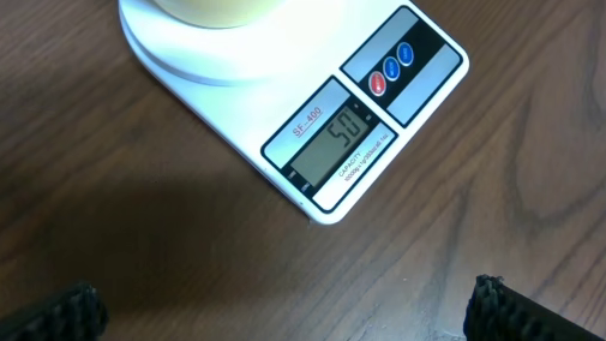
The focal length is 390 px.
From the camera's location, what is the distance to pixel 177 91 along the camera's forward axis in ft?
0.771

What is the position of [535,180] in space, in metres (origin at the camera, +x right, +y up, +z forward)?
(0.150, -0.007, 0.256)

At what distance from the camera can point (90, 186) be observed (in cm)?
23.2

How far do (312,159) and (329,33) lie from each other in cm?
8.3

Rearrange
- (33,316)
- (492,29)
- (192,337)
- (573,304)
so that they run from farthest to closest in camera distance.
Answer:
1. (492,29)
2. (573,304)
3. (192,337)
4. (33,316)

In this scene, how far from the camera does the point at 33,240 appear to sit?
22.1 centimetres

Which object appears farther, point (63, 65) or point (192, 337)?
point (63, 65)

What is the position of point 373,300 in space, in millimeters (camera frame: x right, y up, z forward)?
(41, -75, 227)

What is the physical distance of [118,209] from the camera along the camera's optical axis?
0.755 ft

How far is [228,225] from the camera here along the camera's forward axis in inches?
9.15

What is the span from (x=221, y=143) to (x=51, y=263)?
0.397 ft

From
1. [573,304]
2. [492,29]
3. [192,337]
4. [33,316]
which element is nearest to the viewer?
[33,316]

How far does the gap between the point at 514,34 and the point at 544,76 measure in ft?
0.122

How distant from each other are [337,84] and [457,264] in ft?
0.428

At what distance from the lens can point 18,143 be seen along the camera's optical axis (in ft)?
0.775

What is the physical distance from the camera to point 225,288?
22.3cm

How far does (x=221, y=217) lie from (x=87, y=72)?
135mm

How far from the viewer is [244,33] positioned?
23.6 centimetres

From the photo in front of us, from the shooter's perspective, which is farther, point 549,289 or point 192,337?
point 549,289

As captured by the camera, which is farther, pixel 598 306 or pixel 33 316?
pixel 598 306

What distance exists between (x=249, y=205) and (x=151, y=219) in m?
0.059

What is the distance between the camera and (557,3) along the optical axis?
296 millimetres

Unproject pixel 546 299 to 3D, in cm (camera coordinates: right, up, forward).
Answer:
(14.4, -7.7, 23.5)
